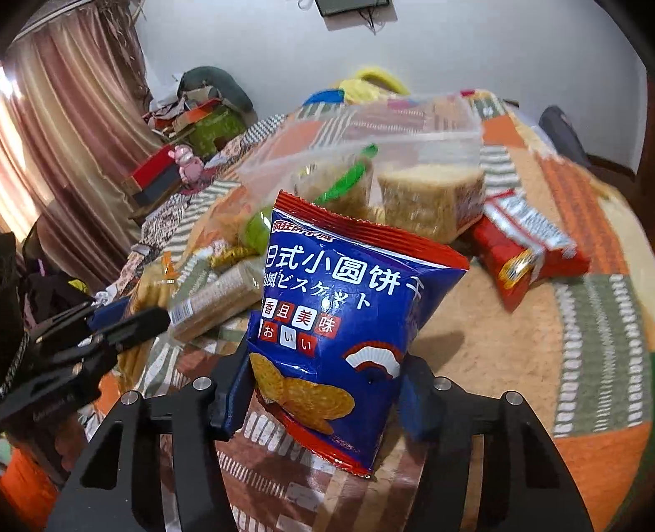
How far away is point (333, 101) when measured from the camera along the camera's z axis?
2.274ft

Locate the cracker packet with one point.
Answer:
(219, 295)

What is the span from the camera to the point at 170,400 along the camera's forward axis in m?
0.067

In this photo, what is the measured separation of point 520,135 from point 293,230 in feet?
1.934

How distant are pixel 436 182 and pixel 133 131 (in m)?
2.040

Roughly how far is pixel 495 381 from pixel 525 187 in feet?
0.662

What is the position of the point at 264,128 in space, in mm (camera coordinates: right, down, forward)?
(-275, -615, 1005)

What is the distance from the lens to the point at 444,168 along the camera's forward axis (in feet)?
0.520

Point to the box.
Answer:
[368, 134]

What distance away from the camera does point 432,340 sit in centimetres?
13.9

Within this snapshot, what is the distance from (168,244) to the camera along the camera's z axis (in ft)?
1.515

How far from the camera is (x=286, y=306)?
0.092 meters

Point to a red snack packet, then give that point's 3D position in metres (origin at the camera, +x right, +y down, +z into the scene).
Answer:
[531, 249], at (0.127, -0.011, 0.122)

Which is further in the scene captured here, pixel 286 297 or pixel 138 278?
pixel 138 278

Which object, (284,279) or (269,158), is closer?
(284,279)

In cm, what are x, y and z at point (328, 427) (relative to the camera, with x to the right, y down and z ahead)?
(0.1, 6.3, 8.7)

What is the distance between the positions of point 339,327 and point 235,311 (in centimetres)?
13.6

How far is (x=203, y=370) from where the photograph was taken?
184 millimetres

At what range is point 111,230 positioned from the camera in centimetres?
125.4

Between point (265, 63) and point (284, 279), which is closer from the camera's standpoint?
point (284, 279)
